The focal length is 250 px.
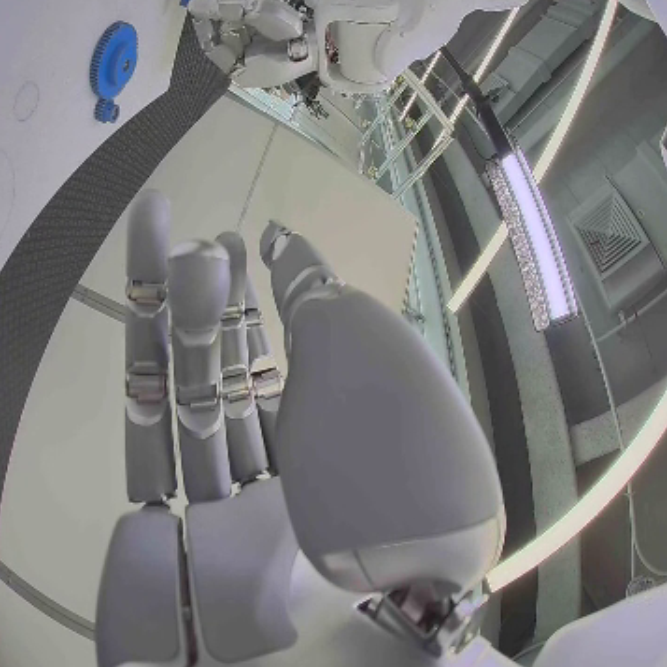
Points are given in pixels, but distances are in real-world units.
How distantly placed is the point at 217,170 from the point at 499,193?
3.861 feet

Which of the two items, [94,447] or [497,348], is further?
[497,348]

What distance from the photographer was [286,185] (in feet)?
3.79

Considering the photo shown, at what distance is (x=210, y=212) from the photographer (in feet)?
3.44

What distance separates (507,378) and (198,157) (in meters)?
2.48

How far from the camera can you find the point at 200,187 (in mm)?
1027

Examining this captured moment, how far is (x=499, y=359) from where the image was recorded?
1938 millimetres

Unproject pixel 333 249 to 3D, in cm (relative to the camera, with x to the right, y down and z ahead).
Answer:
(0.2, -33.5, 123.2)

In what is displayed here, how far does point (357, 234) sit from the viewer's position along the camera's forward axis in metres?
1.26

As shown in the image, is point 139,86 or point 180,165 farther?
point 180,165

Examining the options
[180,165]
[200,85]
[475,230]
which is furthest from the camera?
[475,230]

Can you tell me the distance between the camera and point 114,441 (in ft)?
2.18

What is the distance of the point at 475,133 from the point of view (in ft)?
8.34

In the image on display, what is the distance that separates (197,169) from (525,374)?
8.076 ft

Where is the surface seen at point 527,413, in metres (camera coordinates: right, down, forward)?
(1.513, 0.504, 1.612)

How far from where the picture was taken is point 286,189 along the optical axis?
45.52 inches

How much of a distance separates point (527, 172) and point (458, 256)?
233.5cm
